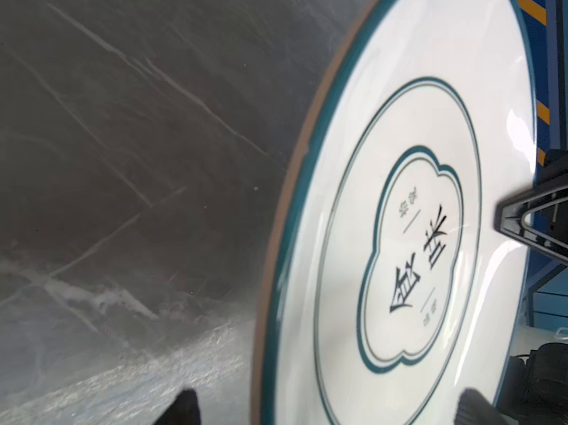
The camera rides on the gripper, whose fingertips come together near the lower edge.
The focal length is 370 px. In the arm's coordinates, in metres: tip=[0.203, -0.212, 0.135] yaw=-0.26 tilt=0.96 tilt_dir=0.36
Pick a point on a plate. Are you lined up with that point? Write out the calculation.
Plate: pixel (387, 249)
Where the gripper would land if it went straight down: (126, 323)
Error right in the image ≈ 0.035 m
Error up in the image ≈ 0.036 m
Image right, in the arm's axes = (cos(yaw), sin(yaw)) = (cos(-0.26), sin(-0.26)) = (0.966, -0.257)
Image up, in the arm's axes = (-sin(yaw), cos(yaw)) = (0.257, 0.966)
Move = error right * image right + error up * image up = 0.035 * (0.966, -0.257) + 0.036 * (0.257, 0.966) = (0.043, 0.026) m
New position = tip + move = (0.203, -0.212) + (0.043, 0.026) = (0.246, -0.186) m
Distance to move = sqrt(0.043^2 + 0.026^2) = 0.050 m
Lined up (within 0.02 m)? 0.050 >= 0.02, so no
